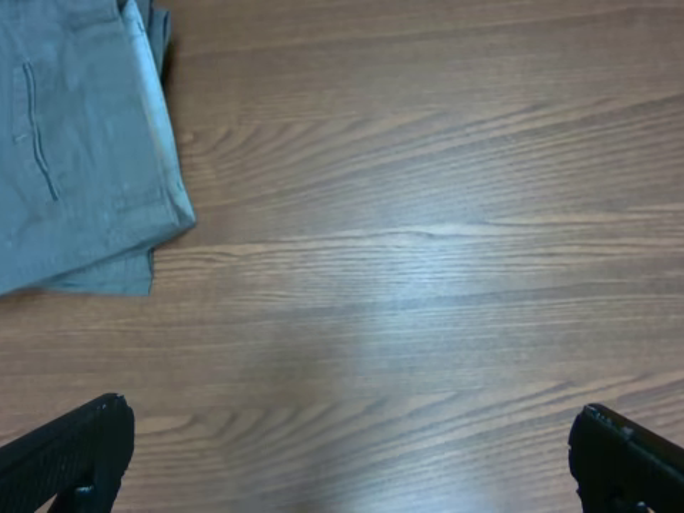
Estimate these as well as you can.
Find the depth of the folded grey shorts at (33, 143). (Unit: inches) A rough figure will do. Use a full sentence.
=> Measured from the camera, the folded grey shorts at (33, 143) are 16 inches away.
Along the viewing direction, how far away is the spot at pixel (164, 36)? (Unit: inches) A rough figure will do. Use a full sentence.
=> In camera coordinates, the spot at pixel (164, 36) has a depth of 18 inches.
What is the true 3D distance from the folded grey shorts at (33, 143) to the spot at pixel (295, 200)? (Unit: inches) A rough figure will do. Use a full sentence.
=> A string stretched from the folded grey shorts at (33, 143) to the spot at pixel (295, 200) would measure 9 inches.
How far does the spot at pixel (295, 200) lie from the point of view of this shot? (Unit: inches) A rough figure will do. Use a full sentence.
=> The camera depth at the spot at pixel (295, 200) is 19 inches.
distance camera the spot at pixel (623, 261)
(Unit: inches) A rough figure will do. Use a full sentence.
=> The camera depth at the spot at pixel (623, 261) is 18 inches.
For my depth test, please say which of the spot at pixel (492, 168) and the spot at pixel (118, 153) is the farther object. Use a full sentence.
=> Of the spot at pixel (492, 168) and the spot at pixel (118, 153), the one farther from the camera is the spot at pixel (492, 168).
